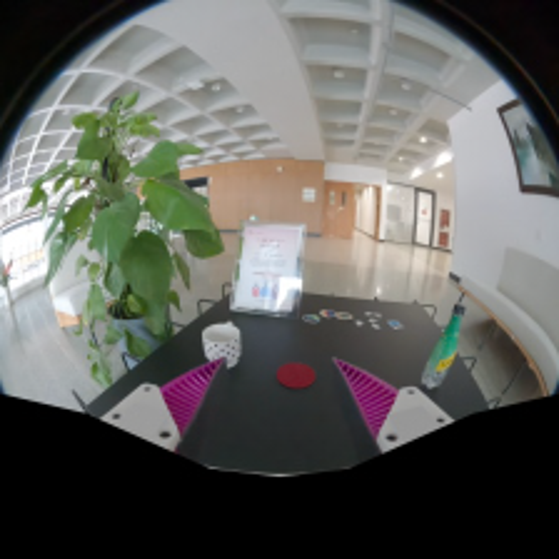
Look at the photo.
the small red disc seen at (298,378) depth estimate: 451 mm.
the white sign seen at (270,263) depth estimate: 766 mm.
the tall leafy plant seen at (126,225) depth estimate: 399 mm.
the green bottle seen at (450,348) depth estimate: 338 mm.
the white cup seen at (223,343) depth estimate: 442 mm.
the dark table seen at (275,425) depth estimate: 323 mm.
